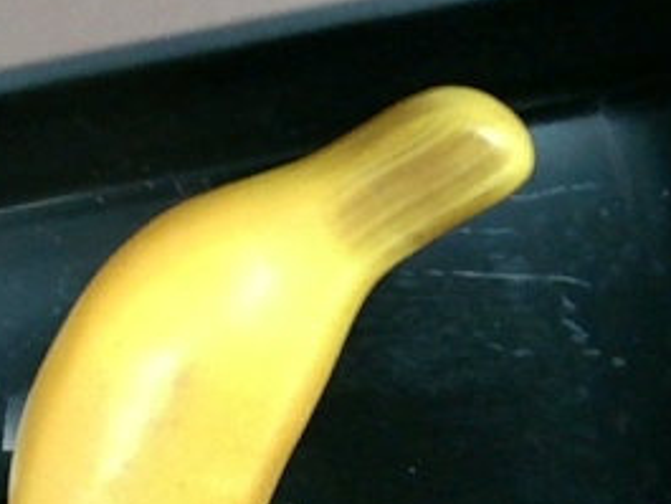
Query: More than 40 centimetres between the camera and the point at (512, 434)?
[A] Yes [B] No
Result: B
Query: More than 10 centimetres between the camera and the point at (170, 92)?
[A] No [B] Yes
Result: B
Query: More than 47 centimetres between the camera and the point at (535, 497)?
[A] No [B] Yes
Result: A
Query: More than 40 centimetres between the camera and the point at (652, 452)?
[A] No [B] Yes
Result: A
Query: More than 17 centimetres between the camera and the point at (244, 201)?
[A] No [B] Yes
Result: A
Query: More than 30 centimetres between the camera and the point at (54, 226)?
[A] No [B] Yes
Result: A
